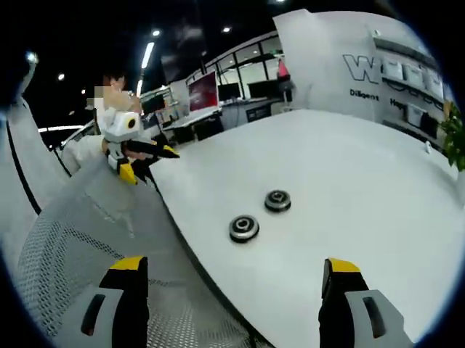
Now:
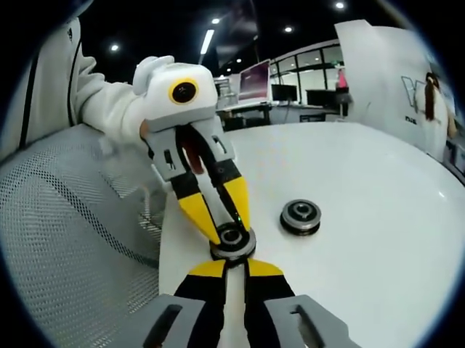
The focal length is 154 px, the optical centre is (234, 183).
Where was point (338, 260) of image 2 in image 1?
[309, 219]
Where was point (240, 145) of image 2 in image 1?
[208, 157]
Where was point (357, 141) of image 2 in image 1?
[304, 128]
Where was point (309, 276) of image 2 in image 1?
[296, 232]
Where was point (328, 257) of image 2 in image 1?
[303, 219]
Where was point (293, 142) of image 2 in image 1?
[251, 144]
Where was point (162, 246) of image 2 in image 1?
[194, 251]
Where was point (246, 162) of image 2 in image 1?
[221, 171]
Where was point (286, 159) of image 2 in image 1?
[251, 161]
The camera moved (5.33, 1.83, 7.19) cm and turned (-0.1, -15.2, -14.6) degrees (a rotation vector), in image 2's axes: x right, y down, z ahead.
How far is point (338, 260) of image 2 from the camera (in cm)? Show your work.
Match in image 1: (309, 219)
Lens distortion: too large to triangulate
Estimated depth ≈ 10.6 cm
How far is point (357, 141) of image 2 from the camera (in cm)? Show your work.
Match in image 1: (304, 128)
Lens distortion: too large to triangulate
Estimated depth ≈ 40.9 cm
